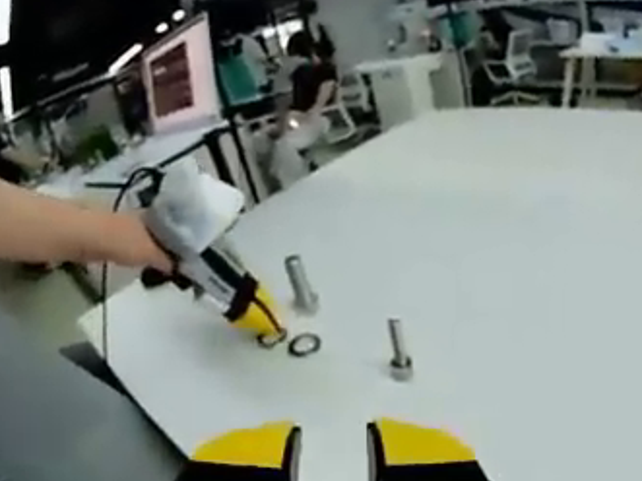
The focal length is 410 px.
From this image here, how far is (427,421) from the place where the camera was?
0.288 metres

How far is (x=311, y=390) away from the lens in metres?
0.351

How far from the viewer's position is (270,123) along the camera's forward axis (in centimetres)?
267.9

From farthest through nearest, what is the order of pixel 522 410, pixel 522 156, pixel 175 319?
pixel 522 156, pixel 175 319, pixel 522 410

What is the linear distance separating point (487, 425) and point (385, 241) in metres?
0.331

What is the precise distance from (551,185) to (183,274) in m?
0.562

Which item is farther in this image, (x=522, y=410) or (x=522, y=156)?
(x=522, y=156)

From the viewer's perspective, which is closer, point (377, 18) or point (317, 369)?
point (317, 369)

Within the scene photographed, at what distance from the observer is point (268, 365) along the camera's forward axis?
0.396m

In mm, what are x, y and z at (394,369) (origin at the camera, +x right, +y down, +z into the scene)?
(64, 112, 339)

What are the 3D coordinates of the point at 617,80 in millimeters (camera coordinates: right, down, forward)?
(3334, -1791, 3456)

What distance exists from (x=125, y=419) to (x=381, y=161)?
0.742m

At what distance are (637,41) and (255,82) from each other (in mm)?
2795

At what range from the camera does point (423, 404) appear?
1.001 feet

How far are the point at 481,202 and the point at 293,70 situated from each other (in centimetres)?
239.8

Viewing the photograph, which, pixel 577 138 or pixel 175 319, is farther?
pixel 577 138

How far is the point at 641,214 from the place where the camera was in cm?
43.8

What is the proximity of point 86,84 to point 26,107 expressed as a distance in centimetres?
82.6

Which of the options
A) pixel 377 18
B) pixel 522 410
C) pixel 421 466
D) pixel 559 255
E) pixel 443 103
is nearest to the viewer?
pixel 421 466

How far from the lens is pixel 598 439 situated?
0.714 feet

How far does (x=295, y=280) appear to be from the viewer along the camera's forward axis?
1.471 ft

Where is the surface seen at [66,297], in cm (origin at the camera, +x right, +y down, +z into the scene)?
(-187.3, 42.5, 259.0)

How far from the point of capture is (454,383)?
31.5 centimetres
